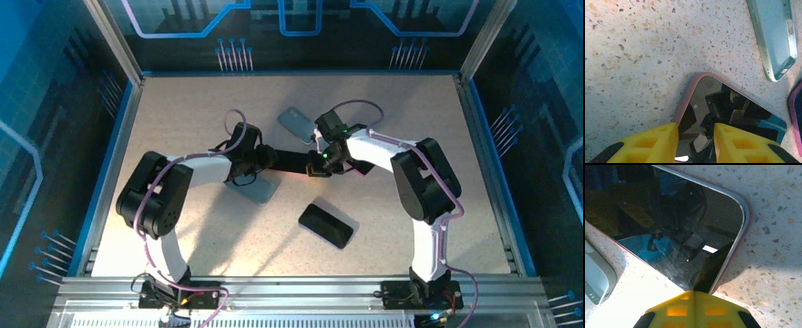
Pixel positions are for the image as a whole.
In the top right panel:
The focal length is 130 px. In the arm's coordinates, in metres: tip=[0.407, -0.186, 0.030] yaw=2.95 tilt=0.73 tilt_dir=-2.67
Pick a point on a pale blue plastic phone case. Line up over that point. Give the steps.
Pale blue plastic phone case: pixel (775, 34)
Where the gripper would land: (690, 126)
Gap right in the picture ≈ 0.136 m
Gap up in the picture ≈ 0.093 m
Picture right, in the arm's axes = (cos(yaw), sin(yaw)) = (cos(2.95), sin(2.95)) = (-0.982, 0.190)
Picture up, in the arm's axes = (-sin(yaw), cos(yaw)) = (-0.190, -0.982)
Move = gap right · picture right + gap up · picture up = 0.136 · (-0.982, 0.190) + 0.093 · (-0.190, -0.982) = (-0.151, -0.065) m
Target = tip + move = (0.407, -0.186) + (-0.151, -0.065) = (0.256, -0.251) m
Length of the move = √((-0.151)² + (-0.065)²) = 0.164 m
Already lined up (within 0.02 m)? 0.164 ≥ 0.02, so no
